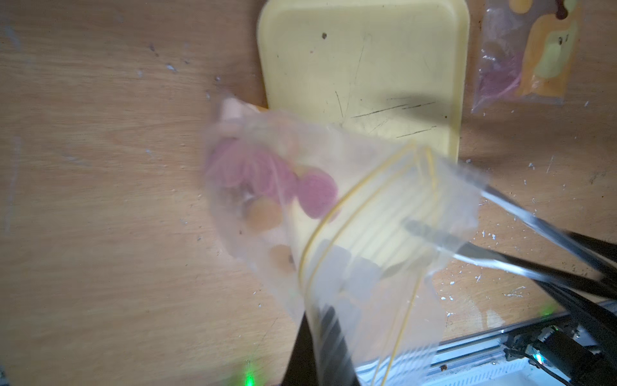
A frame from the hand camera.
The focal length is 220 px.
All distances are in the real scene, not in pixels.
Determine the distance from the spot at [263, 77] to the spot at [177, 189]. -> 133 millimetres
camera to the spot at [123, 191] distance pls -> 205 millimetres
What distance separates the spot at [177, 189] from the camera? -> 216 millimetres
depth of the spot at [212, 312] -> 267 millimetres
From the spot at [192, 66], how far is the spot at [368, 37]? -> 171 millimetres
